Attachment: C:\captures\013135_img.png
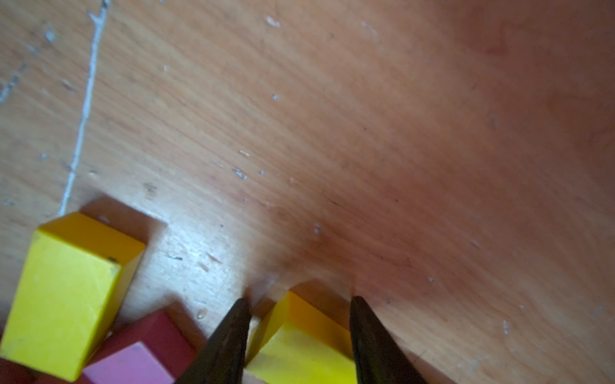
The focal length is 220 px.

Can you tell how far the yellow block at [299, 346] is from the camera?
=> ~8.4 centimeters
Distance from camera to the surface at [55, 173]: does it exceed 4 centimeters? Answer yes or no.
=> yes
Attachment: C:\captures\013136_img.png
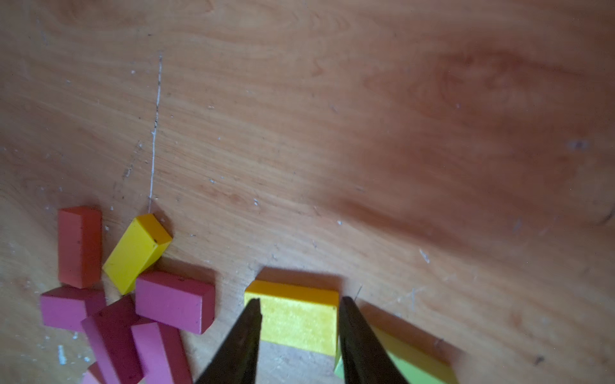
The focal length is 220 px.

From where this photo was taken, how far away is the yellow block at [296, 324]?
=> ~13.3 centimeters
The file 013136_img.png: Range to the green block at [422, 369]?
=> ~11.7 centimeters
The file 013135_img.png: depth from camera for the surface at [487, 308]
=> ~10.4 centimeters
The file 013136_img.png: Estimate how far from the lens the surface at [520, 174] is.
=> ~11.0 centimeters
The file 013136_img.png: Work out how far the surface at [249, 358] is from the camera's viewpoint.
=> ~7.4 centimeters
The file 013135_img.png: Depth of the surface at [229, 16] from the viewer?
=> ~7.1 centimeters
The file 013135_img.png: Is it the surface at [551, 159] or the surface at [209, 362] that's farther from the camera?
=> the surface at [551, 159]
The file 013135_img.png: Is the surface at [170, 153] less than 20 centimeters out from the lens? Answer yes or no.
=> yes
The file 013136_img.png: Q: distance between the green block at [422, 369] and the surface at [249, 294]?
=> ~10.6 centimeters
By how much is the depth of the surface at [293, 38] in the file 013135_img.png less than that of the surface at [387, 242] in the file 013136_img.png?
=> 5.6 centimeters
